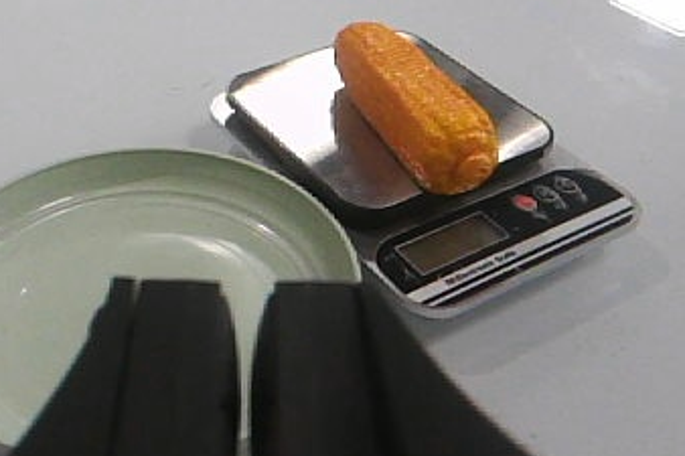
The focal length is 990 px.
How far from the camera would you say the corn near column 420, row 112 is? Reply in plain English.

From the viewpoint of this photo, the corn near column 420, row 112 is 0.471 metres away.

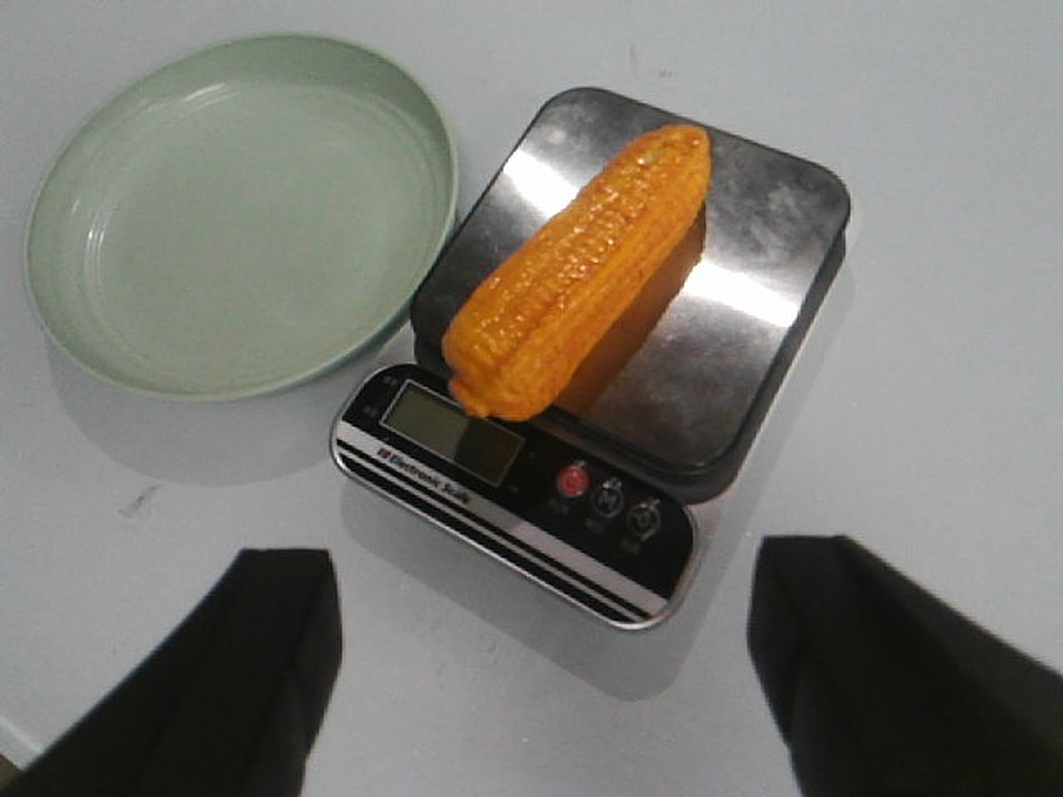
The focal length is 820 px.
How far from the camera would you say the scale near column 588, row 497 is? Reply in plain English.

From the viewpoint of this photo, the scale near column 588, row 497 is 0.297 metres away.

